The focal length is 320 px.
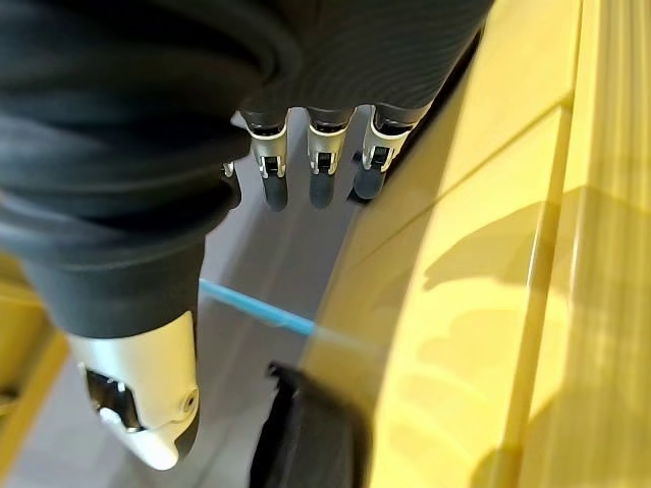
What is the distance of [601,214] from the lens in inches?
4.70

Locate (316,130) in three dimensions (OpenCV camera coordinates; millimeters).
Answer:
(-5, -56, 163)

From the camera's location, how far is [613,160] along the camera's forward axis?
128 mm

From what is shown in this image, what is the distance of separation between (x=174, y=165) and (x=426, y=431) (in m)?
0.15

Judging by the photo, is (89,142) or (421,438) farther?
(421,438)

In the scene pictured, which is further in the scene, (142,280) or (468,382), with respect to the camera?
(468,382)

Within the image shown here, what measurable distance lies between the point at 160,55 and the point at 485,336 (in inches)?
5.61

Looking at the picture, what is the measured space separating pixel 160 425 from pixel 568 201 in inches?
6.33

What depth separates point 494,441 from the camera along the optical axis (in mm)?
108

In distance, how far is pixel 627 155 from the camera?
12.9cm

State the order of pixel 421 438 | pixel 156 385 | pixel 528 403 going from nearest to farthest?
pixel 156 385 → pixel 528 403 → pixel 421 438

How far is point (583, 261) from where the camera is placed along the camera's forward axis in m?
0.11

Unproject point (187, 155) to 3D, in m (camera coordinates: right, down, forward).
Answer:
(-0.022, -0.014, 0.052)

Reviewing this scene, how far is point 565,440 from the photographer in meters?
0.09

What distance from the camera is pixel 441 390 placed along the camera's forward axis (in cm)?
14.9

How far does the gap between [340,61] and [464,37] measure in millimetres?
25

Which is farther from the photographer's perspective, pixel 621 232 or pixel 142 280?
pixel 621 232

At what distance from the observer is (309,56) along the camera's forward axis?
0.216 ft

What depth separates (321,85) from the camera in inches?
2.97

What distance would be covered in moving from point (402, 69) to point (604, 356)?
0.10 m

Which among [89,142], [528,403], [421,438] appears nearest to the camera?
[89,142]

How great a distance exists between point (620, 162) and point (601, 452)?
10.2cm

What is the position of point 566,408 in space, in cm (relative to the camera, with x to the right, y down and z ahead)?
(7.1, 4.8, 9.6)
